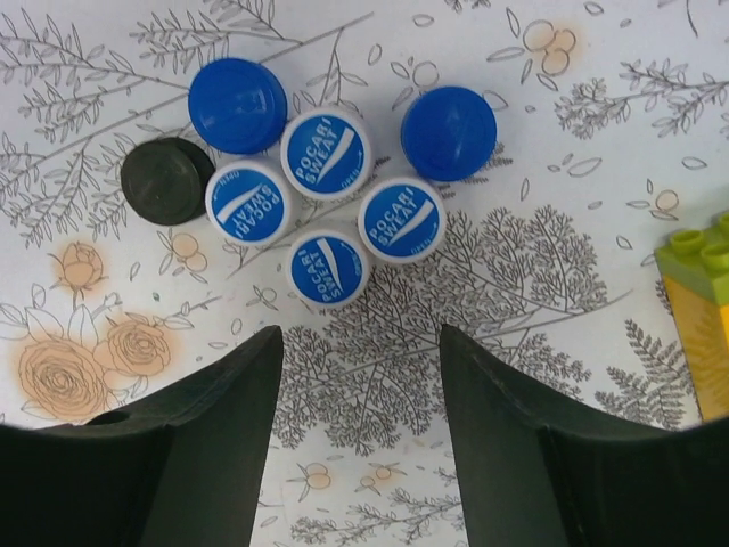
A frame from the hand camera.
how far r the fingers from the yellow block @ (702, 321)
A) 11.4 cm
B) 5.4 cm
A
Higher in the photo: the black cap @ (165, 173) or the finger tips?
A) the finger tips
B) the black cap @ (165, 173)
B
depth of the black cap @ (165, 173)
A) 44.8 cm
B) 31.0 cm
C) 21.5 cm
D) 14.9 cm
D
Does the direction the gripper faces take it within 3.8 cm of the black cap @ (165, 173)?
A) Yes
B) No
B
